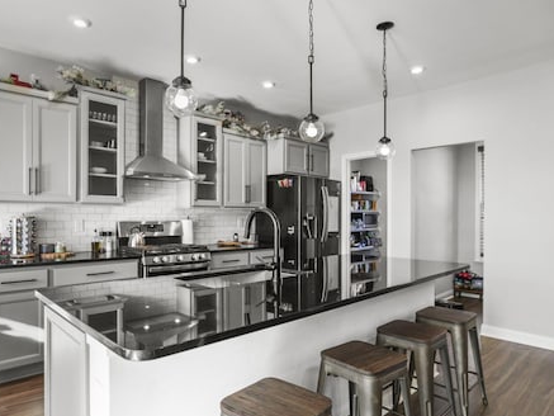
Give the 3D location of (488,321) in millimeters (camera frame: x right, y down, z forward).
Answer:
(2376, 1295, 4300)

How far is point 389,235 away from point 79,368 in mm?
4452

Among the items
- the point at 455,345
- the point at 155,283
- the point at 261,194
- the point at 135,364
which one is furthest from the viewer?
the point at 261,194

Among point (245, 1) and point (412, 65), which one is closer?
point (245, 1)

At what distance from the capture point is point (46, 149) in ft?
10.3

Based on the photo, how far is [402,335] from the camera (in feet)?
6.79

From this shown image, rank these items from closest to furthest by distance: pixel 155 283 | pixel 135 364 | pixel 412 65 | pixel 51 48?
pixel 135 364, pixel 155 283, pixel 51 48, pixel 412 65

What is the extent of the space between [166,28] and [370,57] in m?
2.00

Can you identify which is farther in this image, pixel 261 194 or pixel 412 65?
pixel 261 194

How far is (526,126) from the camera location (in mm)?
4117

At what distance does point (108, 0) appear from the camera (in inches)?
101

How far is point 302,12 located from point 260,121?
2.83 m

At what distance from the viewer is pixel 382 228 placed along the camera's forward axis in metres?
6.69

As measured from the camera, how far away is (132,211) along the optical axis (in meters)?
4.00

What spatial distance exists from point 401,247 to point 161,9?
3943 millimetres

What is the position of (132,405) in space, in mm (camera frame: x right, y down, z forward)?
(-503, 684, 1190)

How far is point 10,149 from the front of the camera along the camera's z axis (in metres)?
2.93

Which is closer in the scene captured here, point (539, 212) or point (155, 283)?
point (155, 283)

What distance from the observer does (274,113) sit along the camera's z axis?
5.70 metres

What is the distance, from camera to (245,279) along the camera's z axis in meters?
2.10

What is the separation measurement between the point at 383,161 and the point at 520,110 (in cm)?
254

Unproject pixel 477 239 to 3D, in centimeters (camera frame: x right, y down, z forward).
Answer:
(332, 53, 638)

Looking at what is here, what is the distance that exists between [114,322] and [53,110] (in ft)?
9.26
